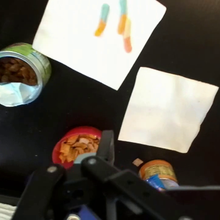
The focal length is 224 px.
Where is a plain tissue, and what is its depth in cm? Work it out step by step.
Position in the image: (168, 110)
Endpoints: (128, 101), (202, 122)
Size in the image = √((202 − 128)² + (122 − 101)²) = 77 px
True size ≈ 16.8 cm
Distance = focal length × true size / size in the image = 224 × 16.8 / 77 = 48.9 cm
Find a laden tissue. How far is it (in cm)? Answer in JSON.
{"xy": [97, 54], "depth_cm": 39.6}
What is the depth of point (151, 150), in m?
0.51
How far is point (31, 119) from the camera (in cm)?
44.9
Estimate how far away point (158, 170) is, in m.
0.49
